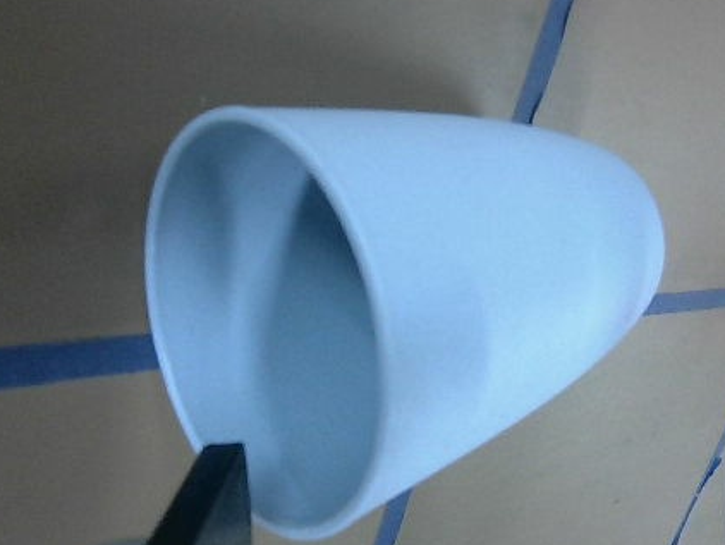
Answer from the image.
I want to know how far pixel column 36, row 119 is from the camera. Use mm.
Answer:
approx. 153 mm
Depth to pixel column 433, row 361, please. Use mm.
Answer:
approx. 129 mm
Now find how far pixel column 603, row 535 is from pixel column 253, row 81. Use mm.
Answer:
approx. 309 mm
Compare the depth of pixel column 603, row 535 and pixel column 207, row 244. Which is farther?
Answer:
pixel column 603, row 535
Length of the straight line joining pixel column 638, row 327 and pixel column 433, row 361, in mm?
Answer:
approx. 212 mm
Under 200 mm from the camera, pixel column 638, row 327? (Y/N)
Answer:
N
